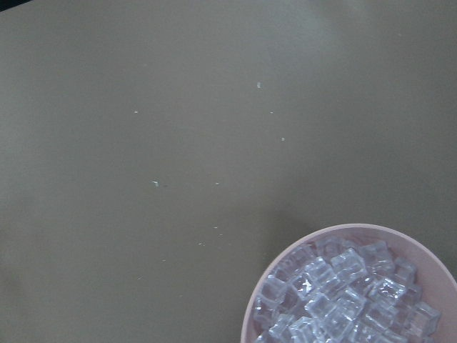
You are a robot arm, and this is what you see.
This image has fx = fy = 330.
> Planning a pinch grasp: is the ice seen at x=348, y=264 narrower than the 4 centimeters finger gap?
yes
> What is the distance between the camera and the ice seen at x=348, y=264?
0.321 meters
